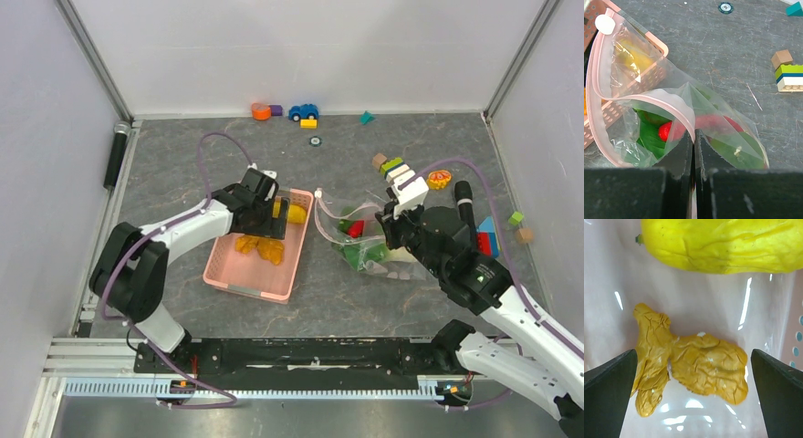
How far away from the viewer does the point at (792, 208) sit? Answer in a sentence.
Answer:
I'd say 0.029 m.
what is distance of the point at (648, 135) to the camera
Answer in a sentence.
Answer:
I'd say 0.233 m.
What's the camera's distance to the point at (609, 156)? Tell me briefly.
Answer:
About 0.185 m.
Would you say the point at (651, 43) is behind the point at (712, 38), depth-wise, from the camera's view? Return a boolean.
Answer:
False
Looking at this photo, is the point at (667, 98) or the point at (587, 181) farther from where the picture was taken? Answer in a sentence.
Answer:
I think the point at (667, 98).
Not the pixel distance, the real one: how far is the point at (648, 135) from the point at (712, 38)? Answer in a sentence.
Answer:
It's about 0.332 m.
